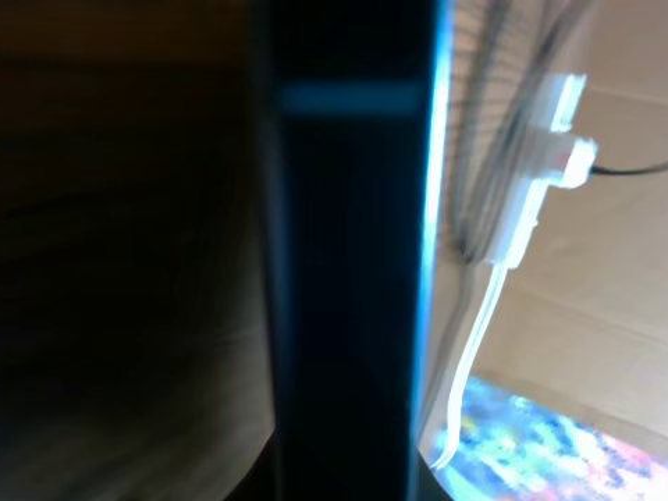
camera-to-spot at pixel (184,308) distance = 81mm
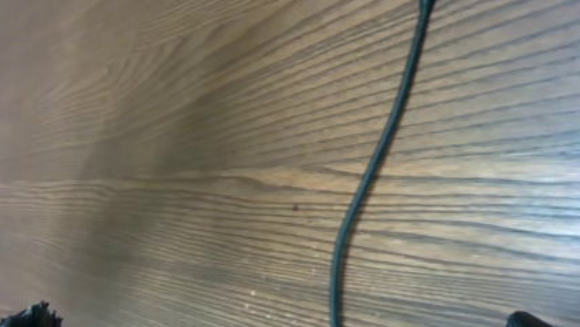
camera-to-spot at pixel (114,301) distance = 409mm
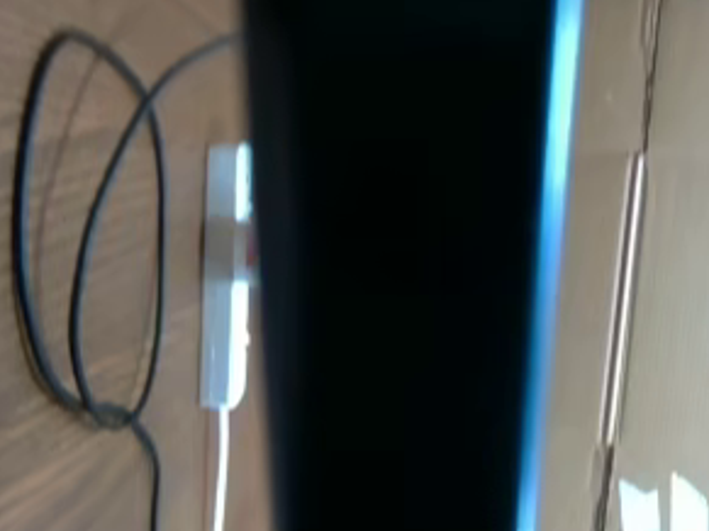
camera-to-spot at pixel (130,407) distance = 467mm
